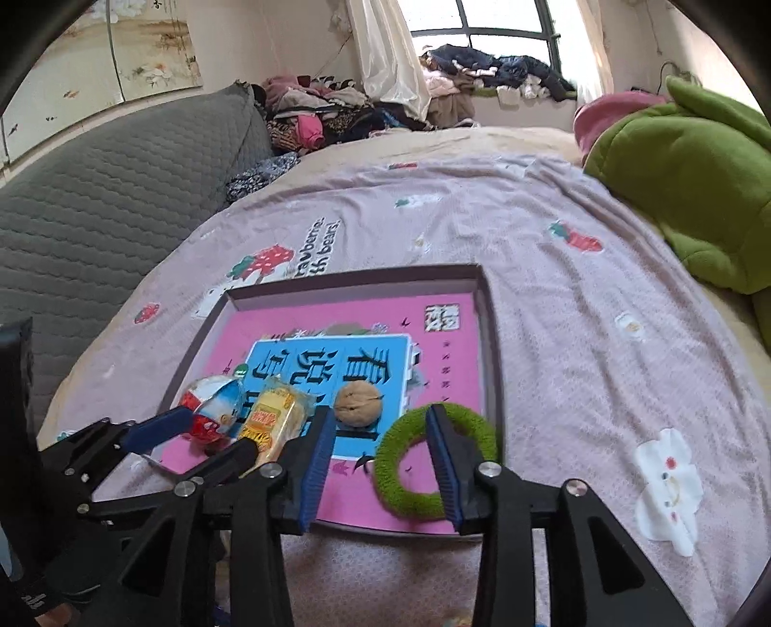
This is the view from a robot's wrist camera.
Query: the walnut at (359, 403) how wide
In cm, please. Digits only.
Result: 3.3
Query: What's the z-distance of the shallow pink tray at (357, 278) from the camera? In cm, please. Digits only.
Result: 29.2
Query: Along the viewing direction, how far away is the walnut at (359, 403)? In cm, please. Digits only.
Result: 19.2
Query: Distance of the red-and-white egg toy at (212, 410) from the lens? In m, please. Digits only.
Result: 0.196
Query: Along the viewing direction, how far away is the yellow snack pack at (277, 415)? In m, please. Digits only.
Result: 0.196
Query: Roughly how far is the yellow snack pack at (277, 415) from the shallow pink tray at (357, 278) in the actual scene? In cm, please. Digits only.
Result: 15.7
